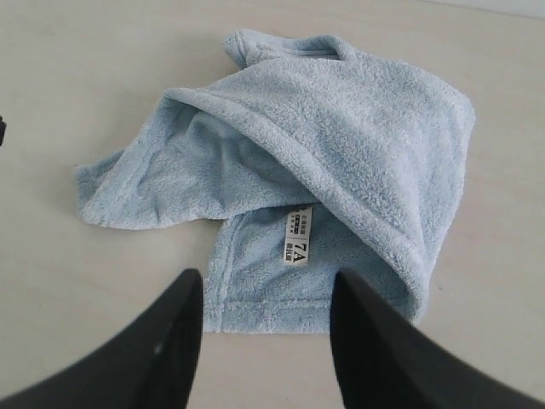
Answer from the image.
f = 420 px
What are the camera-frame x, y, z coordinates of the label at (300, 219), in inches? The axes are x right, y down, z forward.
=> (1.0, 1.1, 14.3)
